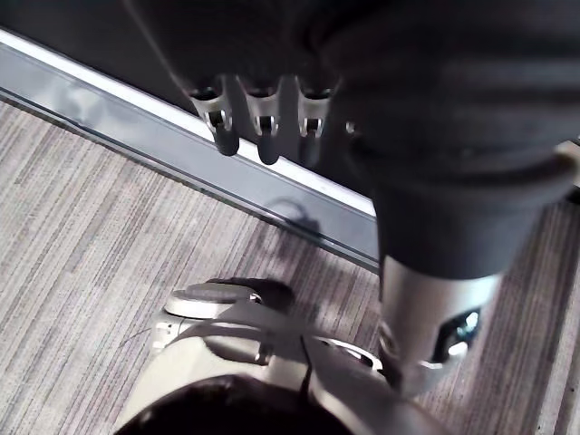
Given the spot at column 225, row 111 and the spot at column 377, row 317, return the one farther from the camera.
spot at column 377, row 317
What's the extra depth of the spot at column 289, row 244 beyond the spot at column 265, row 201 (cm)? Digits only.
13.1
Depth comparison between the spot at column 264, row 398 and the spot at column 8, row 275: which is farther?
spot at column 8, row 275
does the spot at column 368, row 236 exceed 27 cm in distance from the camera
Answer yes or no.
yes
